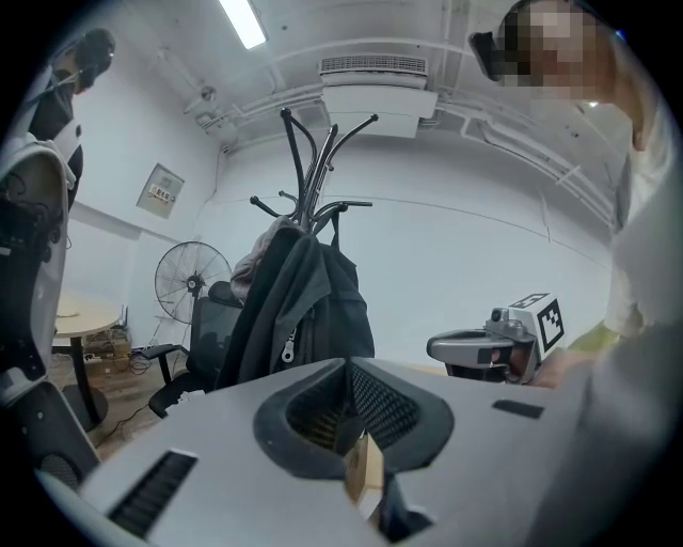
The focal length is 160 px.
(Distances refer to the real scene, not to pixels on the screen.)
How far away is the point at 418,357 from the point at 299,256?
4.423 ft

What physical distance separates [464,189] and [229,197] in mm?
2719

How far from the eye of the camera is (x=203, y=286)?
4.070 ft

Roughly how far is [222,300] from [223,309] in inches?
2.52

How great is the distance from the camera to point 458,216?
4.024 feet

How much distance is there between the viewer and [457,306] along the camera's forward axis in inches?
45.08

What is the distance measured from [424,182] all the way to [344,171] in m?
0.799

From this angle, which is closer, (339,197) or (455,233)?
(455,233)

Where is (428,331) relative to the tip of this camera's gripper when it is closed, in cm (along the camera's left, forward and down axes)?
(-67.2, 105.4, 40.1)

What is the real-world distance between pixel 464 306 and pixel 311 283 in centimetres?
141.6

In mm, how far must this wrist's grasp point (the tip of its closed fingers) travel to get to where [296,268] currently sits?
125

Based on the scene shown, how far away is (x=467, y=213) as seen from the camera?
121.4cm

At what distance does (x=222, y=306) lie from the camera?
3.345ft

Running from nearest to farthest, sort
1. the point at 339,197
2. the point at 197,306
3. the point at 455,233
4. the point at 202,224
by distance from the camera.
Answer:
the point at 197,306 → the point at 455,233 → the point at 339,197 → the point at 202,224

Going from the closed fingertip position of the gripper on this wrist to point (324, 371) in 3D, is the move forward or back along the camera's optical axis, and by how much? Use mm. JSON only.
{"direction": "back", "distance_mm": 23}

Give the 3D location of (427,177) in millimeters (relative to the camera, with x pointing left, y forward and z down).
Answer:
(-812, 1319, -945)

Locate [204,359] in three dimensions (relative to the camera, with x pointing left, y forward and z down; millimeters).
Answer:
(982, 845, 596)

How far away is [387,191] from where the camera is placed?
1.368 m

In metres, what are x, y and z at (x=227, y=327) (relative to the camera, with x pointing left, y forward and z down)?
(0.851, 1.004, 0.385)

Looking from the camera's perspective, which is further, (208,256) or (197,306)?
(208,256)

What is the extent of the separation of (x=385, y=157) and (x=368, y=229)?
0.850 m

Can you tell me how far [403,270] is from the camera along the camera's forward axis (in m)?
1.258

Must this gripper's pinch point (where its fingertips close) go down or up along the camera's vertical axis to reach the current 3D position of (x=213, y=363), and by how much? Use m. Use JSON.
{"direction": "down", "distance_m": 0.584}

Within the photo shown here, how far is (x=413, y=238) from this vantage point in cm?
127.6

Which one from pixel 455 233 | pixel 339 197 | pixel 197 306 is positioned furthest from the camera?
pixel 339 197

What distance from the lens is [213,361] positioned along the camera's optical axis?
2.909 feet

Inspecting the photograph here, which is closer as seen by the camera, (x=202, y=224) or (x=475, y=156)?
(x=475, y=156)
